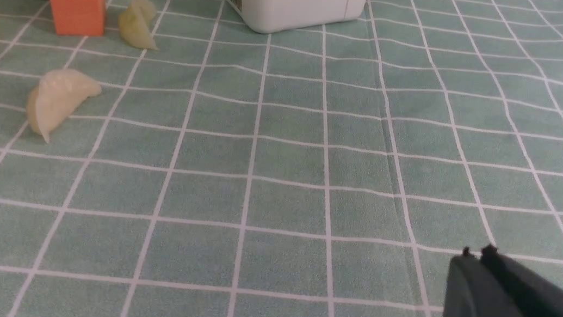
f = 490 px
Between pixel (x=107, y=235) and pixel (x=282, y=174), which is further from where the shot was taken?
Answer: pixel (x=282, y=174)
Camera distance of the whitish dumpling at pixel (x=59, y=101)? Report lengths in centimeters.
Answer: 31.1
Please give distance of pixel (x=138, y=264) from the whitish dumpling at pixel (x=59, y=101). Report lengths in centimeters.
Answer: 13.0
What is the distance between the camera and pixel (x=166, y=179)? Report lengths in centimeters.
Answer: 29.1
Please determine how far apart pixel (x=414, y=242) and pixel (x=282, y=174) are. Report lengths in centimeters.
Answer: 8.8
What distance is pixel (x=27, y=206) from the camera at? Report lengths in centimeters.
Answer: 26.4
